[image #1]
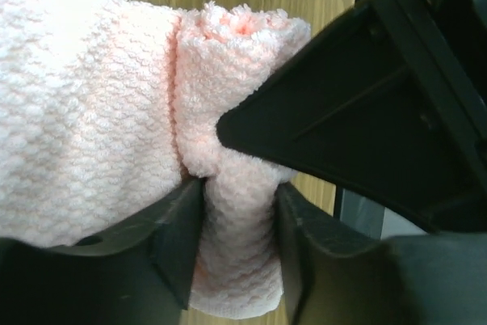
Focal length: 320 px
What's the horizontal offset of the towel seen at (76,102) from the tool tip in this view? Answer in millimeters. Should be 48 millimetres to the left.
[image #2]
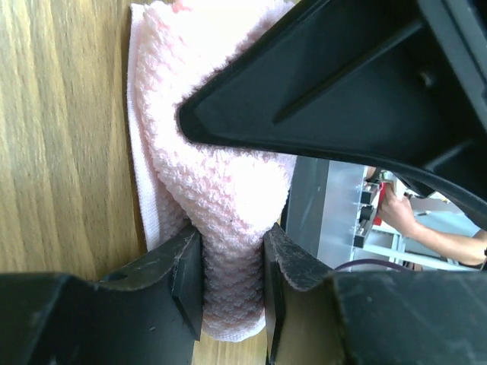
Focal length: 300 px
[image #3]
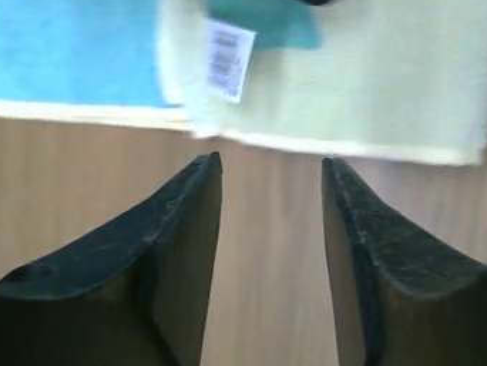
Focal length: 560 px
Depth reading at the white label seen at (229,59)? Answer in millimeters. 269 millimetres.
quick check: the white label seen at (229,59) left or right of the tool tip That's left.
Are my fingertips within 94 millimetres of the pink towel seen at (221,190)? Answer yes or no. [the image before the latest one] yes
